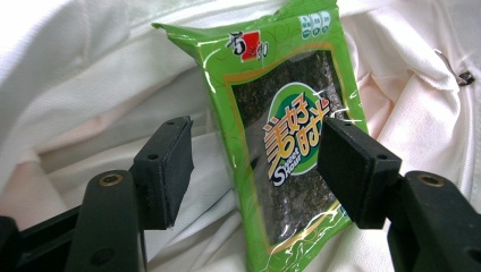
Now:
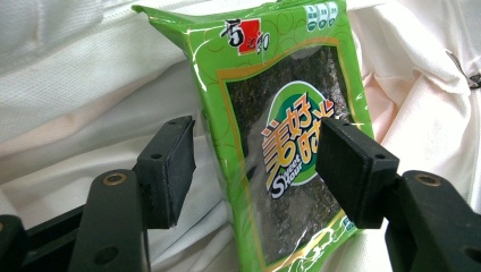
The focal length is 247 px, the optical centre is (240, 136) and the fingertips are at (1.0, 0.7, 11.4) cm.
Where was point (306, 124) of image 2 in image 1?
[304, 120]
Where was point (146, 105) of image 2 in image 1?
[162, 107]
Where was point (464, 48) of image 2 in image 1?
[453, 48]
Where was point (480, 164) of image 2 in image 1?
[469, 156]
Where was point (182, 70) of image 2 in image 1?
[192, 75]
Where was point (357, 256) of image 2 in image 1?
[355, 240]
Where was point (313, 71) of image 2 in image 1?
[310, 73]
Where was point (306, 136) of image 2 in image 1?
[304, 131]
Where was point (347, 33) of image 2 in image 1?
[341, 38]
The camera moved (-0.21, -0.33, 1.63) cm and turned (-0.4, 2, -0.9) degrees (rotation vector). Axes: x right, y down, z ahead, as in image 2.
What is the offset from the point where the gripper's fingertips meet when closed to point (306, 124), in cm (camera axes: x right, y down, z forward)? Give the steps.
In image 1: (304, 120)
Lens distortion: small
Corrected for the turn = (304, 120) rotated by (0.4, -2, 0.9) degrees = (295, 119)
Parallax in x = 295 − 306 = -11 px
Pixels from centre = 295 − 240 = 55 px
Depth = (focal length × move right − pixels from centre × move ahead) ÷ parallax = (247 × (-0.21) − 55 × 1.63) ÷ (-11) = (-51.87 − 89.65) ÷ (-11) = -141.52 ÷ (-11) = 12.9 cm
Right of the camera = (x − centre x) × depth ÷ focal length = (306 − 240) × 12.9 ÷ 247 = 3.4 cm
Down from the camera = (y − centre y) × depth ÷ focal length = (124 − 136) × 12.9 ÷ 247 = -0.6 cm
From the fingertips = (right, down, depth) − fingertips = (3.4, -0.6, 12.9) − (1.0, 0.7, 11.4) = (2.4, -1.3, 1.5) cm
Between the fingers? no
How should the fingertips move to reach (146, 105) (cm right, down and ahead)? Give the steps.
In image 1: (162, 107)
Lens distortion: small
Corrected for the turn = (162, 107) rotated by (0.4, -2, 0.9) degrees = (153, 104)
Parallax in x = 153 − 146 = 7 px, too small to triangulate
Depth by eye ≈ 14.1 cm
Right of the camera = (x − centre x) × depth ÷ focal length = (146 − 240) × 14.1 ÷ 247 = -5.4 cm
Down from the camera = (y − centre y) × depth ÷ focal length = (105 − 136) × 14.1 ÷ 247 = -1.8 cm
From the fingertips = (right, down, depth) − fingertips = (-5.4, -1.8, 14.1) − (1.0, 0.7, 11.4) = (-6.4, -2.5, 2.7) cm
Between the fingers? no
